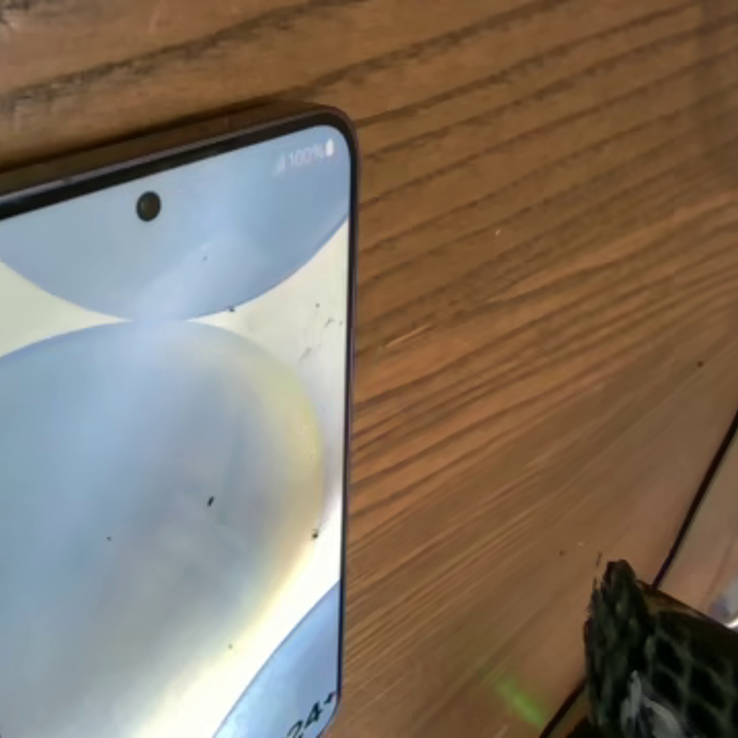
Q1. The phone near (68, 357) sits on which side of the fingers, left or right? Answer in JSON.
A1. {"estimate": "left"}

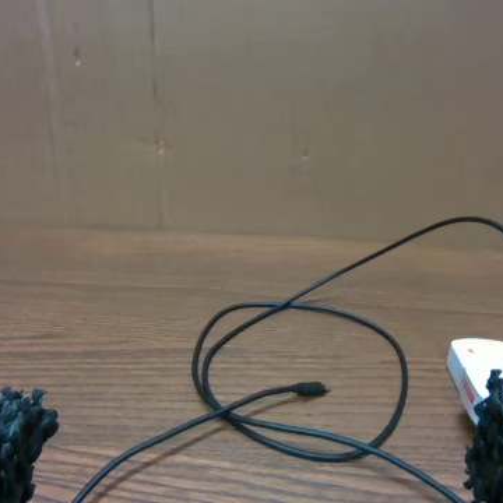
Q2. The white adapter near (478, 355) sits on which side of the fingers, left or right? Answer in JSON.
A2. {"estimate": "right"}

